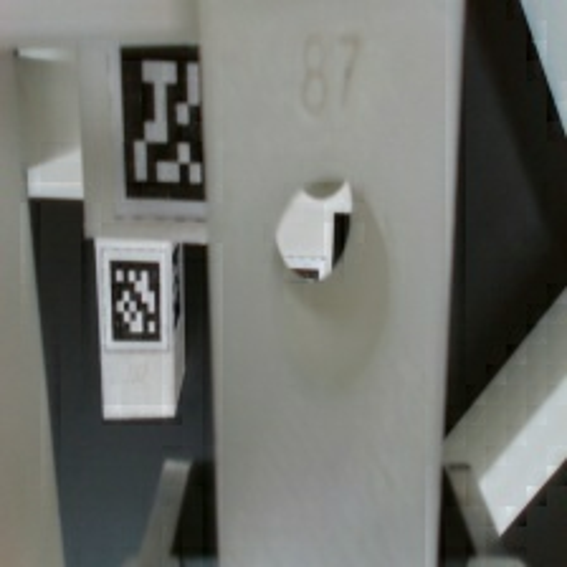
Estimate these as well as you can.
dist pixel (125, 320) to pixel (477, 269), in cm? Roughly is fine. Around 17 cm
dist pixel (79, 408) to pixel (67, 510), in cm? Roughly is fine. Around 4 cm
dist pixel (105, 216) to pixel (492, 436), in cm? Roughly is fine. Around 18 cm
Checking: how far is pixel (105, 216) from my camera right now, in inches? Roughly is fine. Around 4 in
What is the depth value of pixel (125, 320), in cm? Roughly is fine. Around 17 cm
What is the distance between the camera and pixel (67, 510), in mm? Around 217 mm
